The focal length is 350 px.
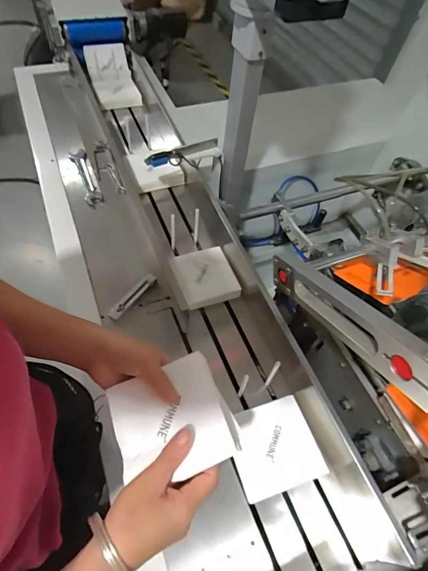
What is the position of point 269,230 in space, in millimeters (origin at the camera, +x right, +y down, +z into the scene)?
(178, -178, 1112)

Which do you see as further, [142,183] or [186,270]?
[142,183]

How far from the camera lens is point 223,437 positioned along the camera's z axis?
354 mm

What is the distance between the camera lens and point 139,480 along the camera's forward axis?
0.317 meters

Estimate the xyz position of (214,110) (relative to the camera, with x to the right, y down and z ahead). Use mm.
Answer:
(2, -502, 992)

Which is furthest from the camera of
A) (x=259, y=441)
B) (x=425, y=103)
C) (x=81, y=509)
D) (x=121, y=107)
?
(x=121, y=107)

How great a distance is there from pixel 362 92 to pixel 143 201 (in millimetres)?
808

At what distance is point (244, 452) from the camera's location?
1.619 feet

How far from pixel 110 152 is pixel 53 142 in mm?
170

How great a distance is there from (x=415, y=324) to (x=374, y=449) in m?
0.370

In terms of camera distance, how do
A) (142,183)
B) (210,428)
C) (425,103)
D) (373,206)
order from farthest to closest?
(373,206) → (425,103) → (142,183) → (210,428)

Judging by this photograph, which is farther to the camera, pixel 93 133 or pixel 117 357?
pixel 93 133

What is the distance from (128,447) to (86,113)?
34.64 inches

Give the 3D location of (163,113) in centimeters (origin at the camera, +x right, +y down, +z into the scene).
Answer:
(-13.1, -44.6, 89.5)

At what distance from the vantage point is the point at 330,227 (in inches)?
48.89

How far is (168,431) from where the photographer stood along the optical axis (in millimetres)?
374

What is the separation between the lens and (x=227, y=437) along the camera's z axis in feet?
1.161

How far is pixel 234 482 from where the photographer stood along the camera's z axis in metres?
0.487

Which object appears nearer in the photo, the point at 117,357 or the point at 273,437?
the point at 117,357

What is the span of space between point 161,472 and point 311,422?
0.973 ft

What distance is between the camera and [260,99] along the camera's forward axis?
1.115 m

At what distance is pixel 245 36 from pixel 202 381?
0.525 meters

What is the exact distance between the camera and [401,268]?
1.809 feet
